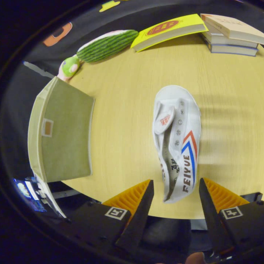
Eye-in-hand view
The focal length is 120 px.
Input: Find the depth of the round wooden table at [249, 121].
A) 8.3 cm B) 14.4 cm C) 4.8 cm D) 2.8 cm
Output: B
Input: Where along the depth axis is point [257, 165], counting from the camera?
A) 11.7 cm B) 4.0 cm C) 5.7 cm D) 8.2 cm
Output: A
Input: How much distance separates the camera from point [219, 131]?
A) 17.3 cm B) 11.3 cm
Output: A
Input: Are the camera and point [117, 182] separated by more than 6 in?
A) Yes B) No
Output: A
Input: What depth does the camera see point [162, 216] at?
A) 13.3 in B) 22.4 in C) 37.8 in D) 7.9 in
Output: D
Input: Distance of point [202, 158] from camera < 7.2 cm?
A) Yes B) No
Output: B
